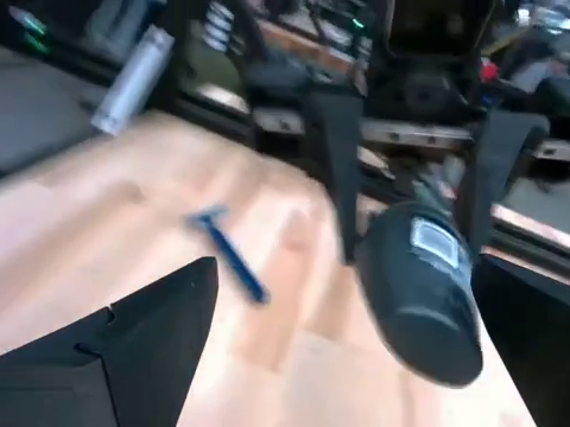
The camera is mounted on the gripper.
In this picture, how far from the camera is the blue razor at x=236, y=263?
Options: 35.0 centimetres | 75.4 centimetres
-> 35.0 centimetres
how far the spot at x=135, y=167 from the blue razor at x=236, y=263
Options: 8.1 centimetres | 11.8 centimetres | 17.3 centimetres | 25.3 centimetres
-> 17.3 centimetres
Which is further into the scene, the pale barcode label at x=436, y=243 or the spot at x=470, y=33?
Options: the pale barcode label at x=436, y=243 | the spot at x=470, y=33
-> the spot at x=470, y=33
Please report the distance between the lens and the spot at x=135, y=167.
Options: 13.6 centimetres | 7.6 centimetres | 43.3 centimetres | 24.3 centimetres
-> 43.3 centimetres
Looking at this photo, what's the depth of the spot at x=458, y=327?
Options: 31.2 centimetres | 9.4 centimetres | 14.0 centimetres | 20.9 centimetres
-> 9.4 centimetres
